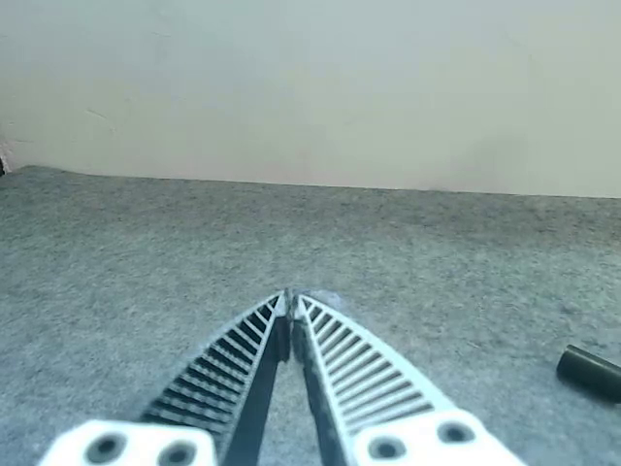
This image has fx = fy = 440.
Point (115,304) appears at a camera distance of 33 centimeters.
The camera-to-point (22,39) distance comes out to 46 centimeters.
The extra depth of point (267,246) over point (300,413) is 14 centimeters.
